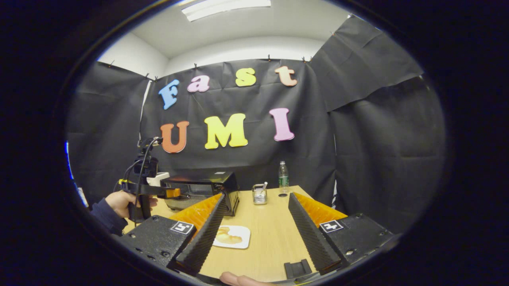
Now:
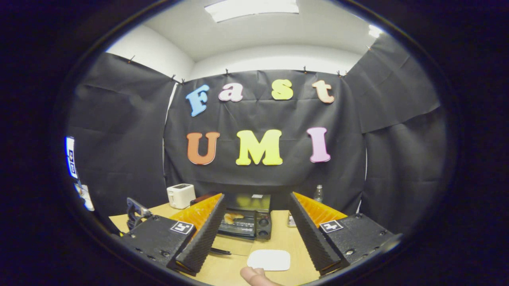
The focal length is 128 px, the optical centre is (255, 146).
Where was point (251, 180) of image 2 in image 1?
[220, 163]
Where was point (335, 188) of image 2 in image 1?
[304, 167]
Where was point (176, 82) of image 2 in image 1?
[150, 80]
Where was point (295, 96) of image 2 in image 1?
[258, 82]
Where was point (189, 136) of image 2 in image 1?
[162, 127]
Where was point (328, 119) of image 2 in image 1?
[291, 100]
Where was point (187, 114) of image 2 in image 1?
[160, 107]
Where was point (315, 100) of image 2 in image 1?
[277, 84]
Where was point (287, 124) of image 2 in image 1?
[250, 108]
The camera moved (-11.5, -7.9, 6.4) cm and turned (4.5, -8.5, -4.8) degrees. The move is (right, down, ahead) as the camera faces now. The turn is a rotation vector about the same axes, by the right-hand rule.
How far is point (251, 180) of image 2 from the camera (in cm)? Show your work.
Same point in image 1: (220, 163)
Lens distortion: too large to triangulate
Depth by eye ~ 88.8 cm
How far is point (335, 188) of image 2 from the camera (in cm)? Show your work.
Same point in image 1: (304, 167)
Lens distortion: too large to triangulate
Depth by eye ~ 77.8 cm
